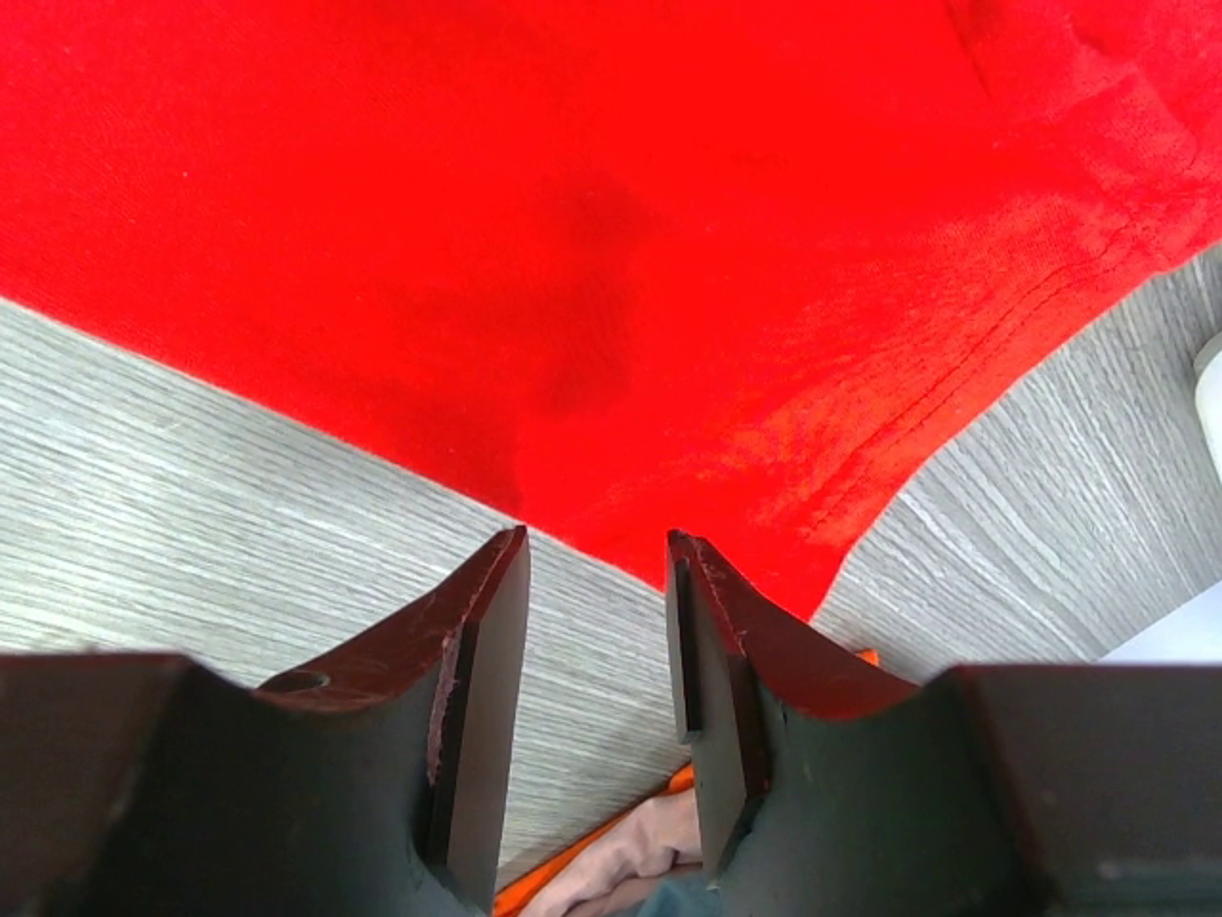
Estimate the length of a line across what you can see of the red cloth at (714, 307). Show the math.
Real size ≈ 21.0 cm
Edge pixels: (31, 307), (1106, 307)
Size in pixels = 1106 − 31 = 1075 px
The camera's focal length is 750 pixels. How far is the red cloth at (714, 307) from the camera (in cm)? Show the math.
Distance = focal length × real size / size in pixels = 750 × 21.0 / 1075 = 14.7 cm
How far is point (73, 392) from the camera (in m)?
0.123
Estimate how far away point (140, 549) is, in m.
0.146
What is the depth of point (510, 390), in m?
0.146
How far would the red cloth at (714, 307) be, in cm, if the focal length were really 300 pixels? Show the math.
Distance = focal length × real size / size in pixels = 300 × 21.0 / 1075 = 5.9 cm
